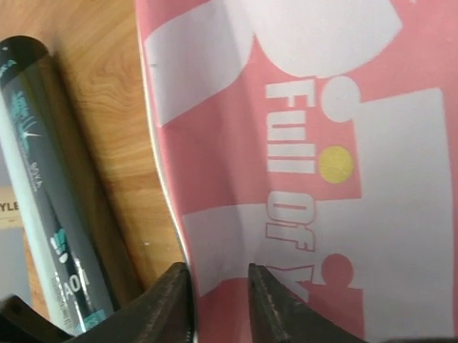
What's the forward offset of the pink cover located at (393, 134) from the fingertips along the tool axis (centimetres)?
0.6 centimetres.
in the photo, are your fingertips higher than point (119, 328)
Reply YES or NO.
YES.
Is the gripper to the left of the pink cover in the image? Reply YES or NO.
YES.
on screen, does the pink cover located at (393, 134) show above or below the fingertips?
Above.
